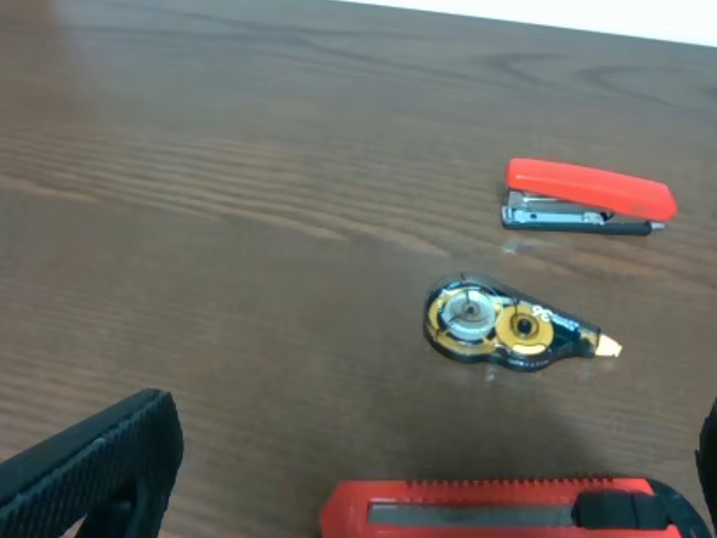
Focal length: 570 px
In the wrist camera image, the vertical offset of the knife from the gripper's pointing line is 11.9 centimetres down.
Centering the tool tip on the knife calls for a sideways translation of 2.3 centimetres right.
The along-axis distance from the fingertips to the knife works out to 7.5 centimetres.
